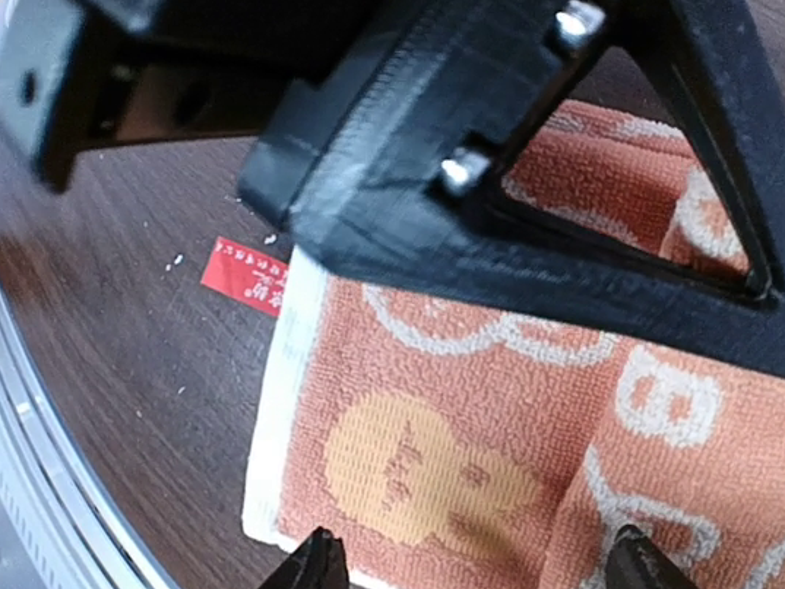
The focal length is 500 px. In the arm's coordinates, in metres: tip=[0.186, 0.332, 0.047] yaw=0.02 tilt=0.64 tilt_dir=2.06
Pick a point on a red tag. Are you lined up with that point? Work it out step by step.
Red tag: pixel (246, 274)
Spot straight below the gripper: (503, 522)
Gap right in the picture ≈ -0.073 m
Gap up in the picture ≈ 0.066 m
Picture right, in the arm's axes = (cos(yaw), sin(yaw)) = (cos(0.02), sin(0.02)) = (1.000, 0.020)
Picture up, in the arm's axes = (-sin(yaw), cos(yaw)) = (-0.020, 1.000)
Move = gap right × picture right + gap up × picture up = -0.073 × (1.000, 0.020) + 0.066 × (-0.020, 1.000) = (-0.074, 0.065) m
New position = tip + move = (0.186, 0.332) + (-0.074, 0.065) = (0.112, 0.397) m
Distance to move = √((-0.074)² + 0.065²) = 0.098 m
Lined up (within 0.02 m)? 0.098 ≥ 0.02, so no
